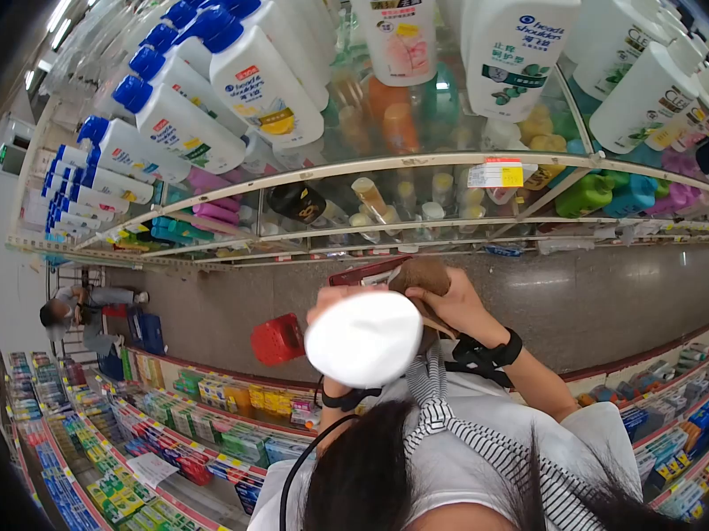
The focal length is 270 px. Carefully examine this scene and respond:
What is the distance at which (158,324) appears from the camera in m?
1.696

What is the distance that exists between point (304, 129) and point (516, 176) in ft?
0.858

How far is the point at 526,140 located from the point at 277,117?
488 mm

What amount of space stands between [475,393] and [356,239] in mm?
972

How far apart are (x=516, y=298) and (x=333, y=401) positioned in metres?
1.293

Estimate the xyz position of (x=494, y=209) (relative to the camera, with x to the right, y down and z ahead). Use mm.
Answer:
(490, -197, 847)

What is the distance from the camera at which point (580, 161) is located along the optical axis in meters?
0.234

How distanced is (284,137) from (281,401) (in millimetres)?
1292

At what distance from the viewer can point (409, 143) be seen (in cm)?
50.5

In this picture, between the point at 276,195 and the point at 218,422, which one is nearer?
the point at 276,195

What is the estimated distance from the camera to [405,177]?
0.849 meters

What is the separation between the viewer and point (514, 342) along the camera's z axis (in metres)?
0.296

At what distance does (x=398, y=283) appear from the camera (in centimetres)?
35.2

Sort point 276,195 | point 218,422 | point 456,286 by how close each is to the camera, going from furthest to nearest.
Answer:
1. point 218,422
2. point 276,195
3. point 456,286

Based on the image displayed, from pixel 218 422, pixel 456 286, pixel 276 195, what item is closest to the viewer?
pixel 456 286

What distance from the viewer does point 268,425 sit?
1.048 metres

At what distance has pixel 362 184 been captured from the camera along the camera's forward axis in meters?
0.499

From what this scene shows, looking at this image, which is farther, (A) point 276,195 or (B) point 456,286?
(A) point 276,195

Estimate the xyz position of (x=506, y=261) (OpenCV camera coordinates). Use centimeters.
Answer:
(78.4, -2.1, 125.1)

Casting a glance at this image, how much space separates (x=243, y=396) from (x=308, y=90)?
150.6 cm

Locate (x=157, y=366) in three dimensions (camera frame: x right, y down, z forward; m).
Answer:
(-1.457, 0.736, 1.498)

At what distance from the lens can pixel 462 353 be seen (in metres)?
0.341
